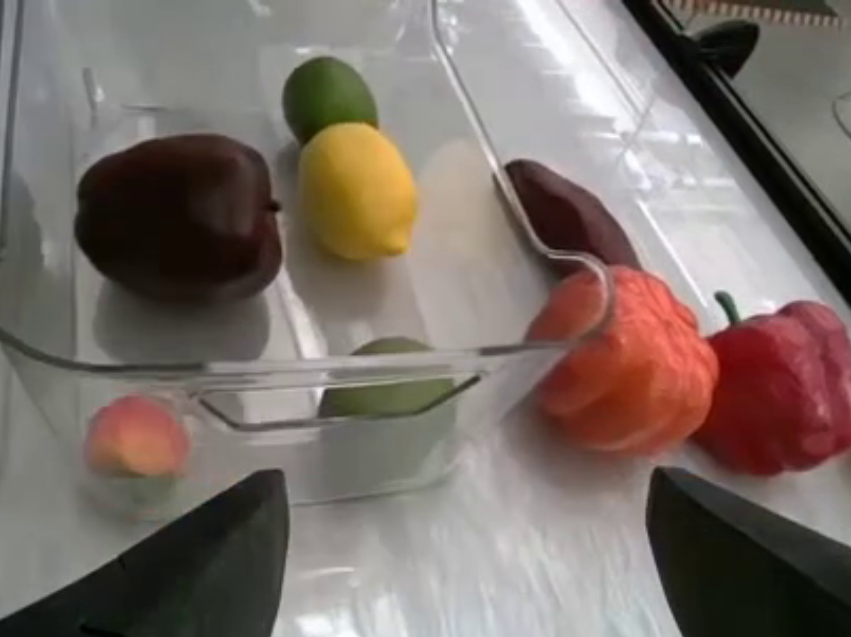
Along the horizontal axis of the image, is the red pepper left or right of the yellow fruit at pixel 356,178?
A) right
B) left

A

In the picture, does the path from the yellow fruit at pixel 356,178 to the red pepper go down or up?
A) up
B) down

B

